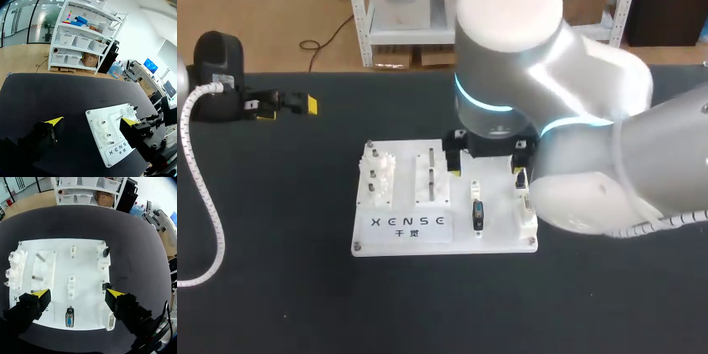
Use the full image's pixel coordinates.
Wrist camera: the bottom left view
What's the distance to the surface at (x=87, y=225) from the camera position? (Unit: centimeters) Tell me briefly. The camera is separated from the surface at (x=87, y=225) by 24.7 cm.
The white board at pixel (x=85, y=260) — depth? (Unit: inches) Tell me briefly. The estimated depth of the white board at pixel (x=85, y=260) from the camera is 7.9 in.
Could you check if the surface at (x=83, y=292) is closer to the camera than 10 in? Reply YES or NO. YES
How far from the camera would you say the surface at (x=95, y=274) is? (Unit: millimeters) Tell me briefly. The range from the camera to the surface at (x=95, y=274) is 193 mm.
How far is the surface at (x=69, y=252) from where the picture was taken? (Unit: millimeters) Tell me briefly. From where the picture was taken, the surface at (x=69, y=252) is about 202 mm away.
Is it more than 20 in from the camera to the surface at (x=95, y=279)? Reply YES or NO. NO
